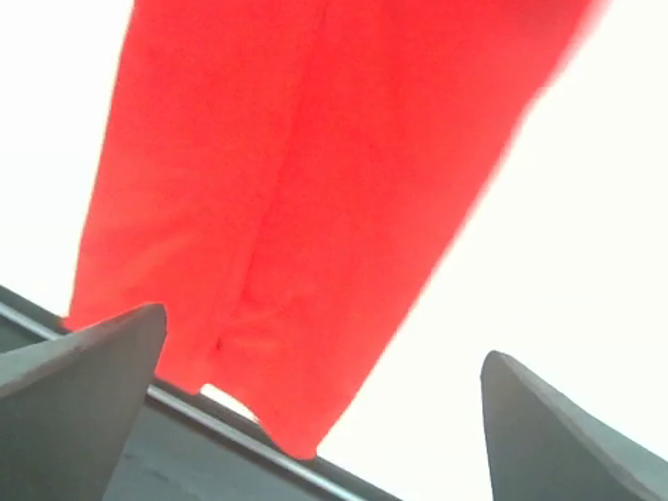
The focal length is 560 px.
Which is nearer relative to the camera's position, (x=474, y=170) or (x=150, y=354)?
(x=150, y=354)

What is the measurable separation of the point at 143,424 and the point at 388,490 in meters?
0.194

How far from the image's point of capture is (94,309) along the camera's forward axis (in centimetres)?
35.5

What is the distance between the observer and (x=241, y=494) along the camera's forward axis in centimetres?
44.2

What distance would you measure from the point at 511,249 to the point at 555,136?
0.224ft

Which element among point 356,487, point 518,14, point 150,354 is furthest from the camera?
point 356,487

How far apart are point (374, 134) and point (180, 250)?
5.21 inches

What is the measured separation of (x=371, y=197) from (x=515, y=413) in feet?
0.636

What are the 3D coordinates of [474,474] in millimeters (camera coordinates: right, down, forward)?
(103, 165, 415)

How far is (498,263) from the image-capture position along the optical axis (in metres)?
0.331

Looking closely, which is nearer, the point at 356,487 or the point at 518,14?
the point at 518,14

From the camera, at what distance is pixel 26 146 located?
31.3cm

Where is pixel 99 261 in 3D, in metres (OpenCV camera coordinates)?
(-0.147, 0.007, 0.341)

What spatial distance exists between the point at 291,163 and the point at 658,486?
0.802ft

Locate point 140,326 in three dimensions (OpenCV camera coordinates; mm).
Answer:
(-47, 18, 133)

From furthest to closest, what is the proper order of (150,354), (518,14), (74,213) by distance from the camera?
(74,213) > (518,14) > (150,354)

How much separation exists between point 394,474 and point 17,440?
378 millimetres

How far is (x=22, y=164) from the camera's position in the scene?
32.0 centimetres

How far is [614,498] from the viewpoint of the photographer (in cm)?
7.9

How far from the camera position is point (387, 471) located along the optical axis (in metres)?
0.420

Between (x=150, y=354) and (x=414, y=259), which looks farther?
(x=414, y=259)

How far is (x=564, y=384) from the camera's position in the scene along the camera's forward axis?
1.215ft

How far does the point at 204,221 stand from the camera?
0.317 m
